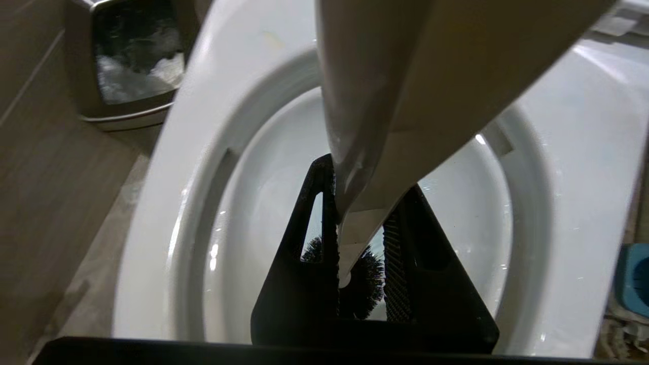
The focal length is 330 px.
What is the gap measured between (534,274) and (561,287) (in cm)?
2.0

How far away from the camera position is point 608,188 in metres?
0.263

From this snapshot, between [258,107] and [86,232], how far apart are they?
1.851ft

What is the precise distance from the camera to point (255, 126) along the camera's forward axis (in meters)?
0.328

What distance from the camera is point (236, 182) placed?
12.98 inches

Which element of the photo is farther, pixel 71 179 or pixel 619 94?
pixel 71 179

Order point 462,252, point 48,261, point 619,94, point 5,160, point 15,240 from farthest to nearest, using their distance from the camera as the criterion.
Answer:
1. point 48,261
2. point 15,240
3. point 5,160
4. point 462,252
5. point 619,94

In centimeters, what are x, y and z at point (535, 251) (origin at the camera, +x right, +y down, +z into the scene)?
(17.5, 5.7, 27.0)

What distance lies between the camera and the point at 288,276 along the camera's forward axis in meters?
0.079

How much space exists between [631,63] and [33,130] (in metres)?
0.736

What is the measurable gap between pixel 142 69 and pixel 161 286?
459mm

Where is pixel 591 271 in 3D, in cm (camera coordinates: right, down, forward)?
(20.4, 6.8, 24.8)

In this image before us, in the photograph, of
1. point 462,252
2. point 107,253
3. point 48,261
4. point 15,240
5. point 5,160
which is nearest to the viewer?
point 462,252

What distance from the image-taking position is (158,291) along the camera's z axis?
0.244 m

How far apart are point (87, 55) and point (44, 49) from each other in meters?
0.082

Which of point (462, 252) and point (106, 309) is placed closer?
point (462, 252)

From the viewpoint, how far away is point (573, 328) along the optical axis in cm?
23.8

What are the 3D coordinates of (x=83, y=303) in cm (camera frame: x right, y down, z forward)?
(-48.5, 24.1, 64.5)

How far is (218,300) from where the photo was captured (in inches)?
11.89

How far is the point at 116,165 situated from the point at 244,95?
20.62 inches

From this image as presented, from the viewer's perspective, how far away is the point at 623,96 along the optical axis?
0.278 m

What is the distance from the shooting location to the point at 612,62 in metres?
0.283
